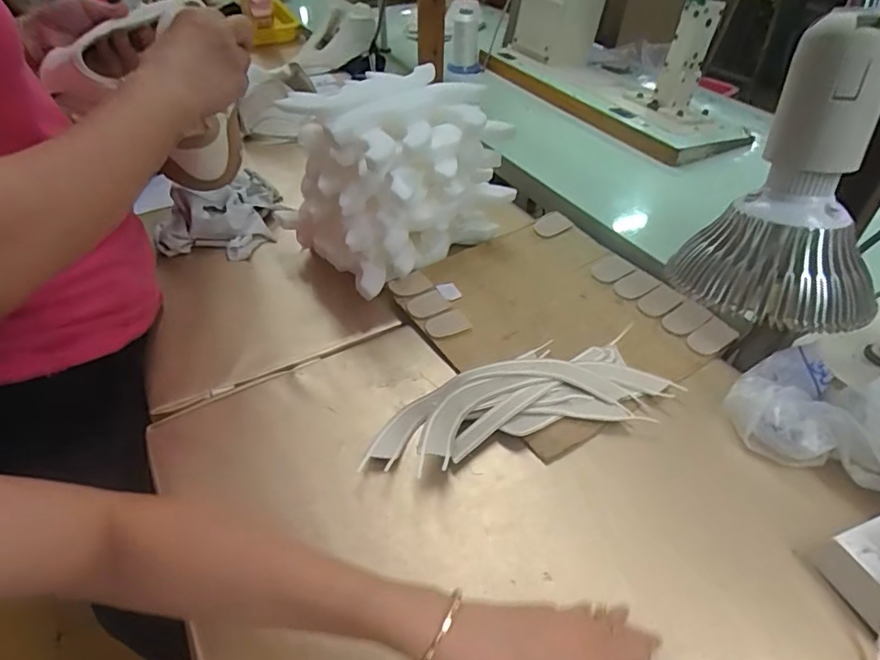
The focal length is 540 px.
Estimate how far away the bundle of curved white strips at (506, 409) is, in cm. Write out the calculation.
Edges: (361, 469), (680, 387)
Actual size ≈ 30.5 cm
Apparent size = √((680 - 361)² + (469 - 387)²) = 329 px
Distance from the camera = focal length × actual size / apparent size = 540 × 30.5 / 329 = 50.1 cm
